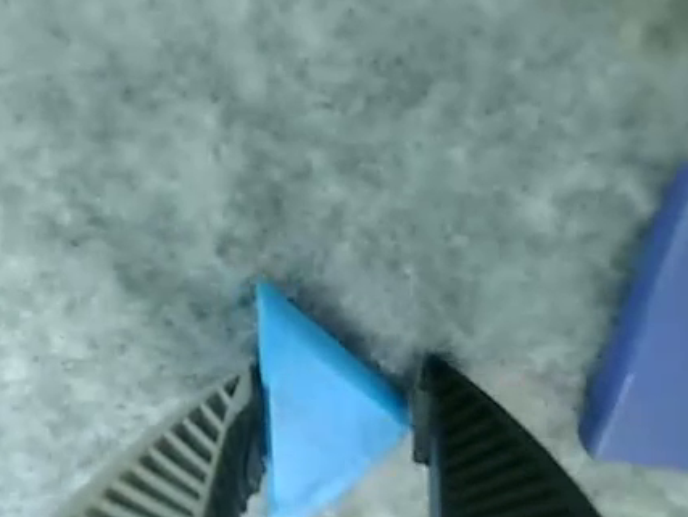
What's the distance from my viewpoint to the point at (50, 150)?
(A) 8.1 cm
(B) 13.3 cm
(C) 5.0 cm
A
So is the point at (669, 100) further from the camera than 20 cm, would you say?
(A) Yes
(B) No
B
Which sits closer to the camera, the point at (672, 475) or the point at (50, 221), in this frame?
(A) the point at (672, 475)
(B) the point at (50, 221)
B
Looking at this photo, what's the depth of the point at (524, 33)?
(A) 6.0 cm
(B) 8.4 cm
B
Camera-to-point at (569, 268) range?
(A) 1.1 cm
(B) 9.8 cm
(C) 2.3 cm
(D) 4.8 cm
B
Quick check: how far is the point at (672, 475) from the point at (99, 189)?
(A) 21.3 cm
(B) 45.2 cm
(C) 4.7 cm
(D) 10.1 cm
D
